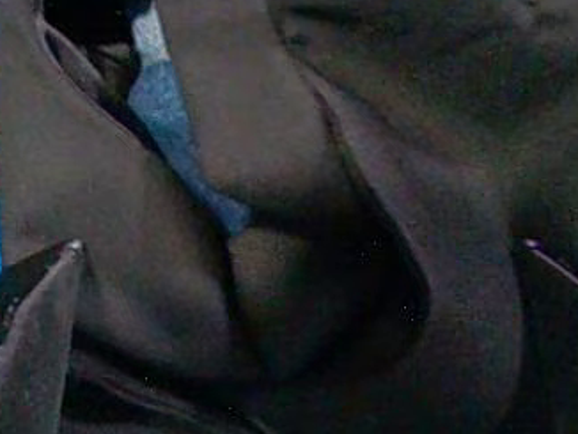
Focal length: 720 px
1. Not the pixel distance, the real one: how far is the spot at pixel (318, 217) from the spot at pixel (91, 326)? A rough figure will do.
4 centimetres
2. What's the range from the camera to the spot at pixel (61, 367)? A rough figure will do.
10 centimetres
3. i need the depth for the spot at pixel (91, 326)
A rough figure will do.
12 centimetres
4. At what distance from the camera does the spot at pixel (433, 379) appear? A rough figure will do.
11 centimetres
